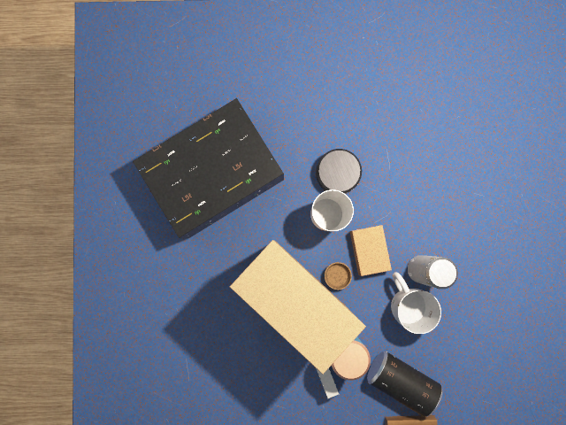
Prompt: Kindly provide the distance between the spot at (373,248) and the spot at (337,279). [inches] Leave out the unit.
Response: 3.6

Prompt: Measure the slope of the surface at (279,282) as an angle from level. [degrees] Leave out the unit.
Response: 0

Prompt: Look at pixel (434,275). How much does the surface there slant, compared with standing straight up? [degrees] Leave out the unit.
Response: 88

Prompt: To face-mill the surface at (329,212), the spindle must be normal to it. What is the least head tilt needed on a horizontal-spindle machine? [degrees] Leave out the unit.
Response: 90

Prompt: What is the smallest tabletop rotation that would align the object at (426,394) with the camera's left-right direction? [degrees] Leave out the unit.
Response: 31

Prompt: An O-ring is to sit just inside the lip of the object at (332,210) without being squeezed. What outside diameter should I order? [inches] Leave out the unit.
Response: 2.7

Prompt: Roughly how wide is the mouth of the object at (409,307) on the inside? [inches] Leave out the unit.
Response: 2.9

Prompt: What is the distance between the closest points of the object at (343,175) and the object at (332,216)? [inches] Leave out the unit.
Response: 0.3

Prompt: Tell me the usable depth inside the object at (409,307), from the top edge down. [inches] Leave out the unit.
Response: 3.0

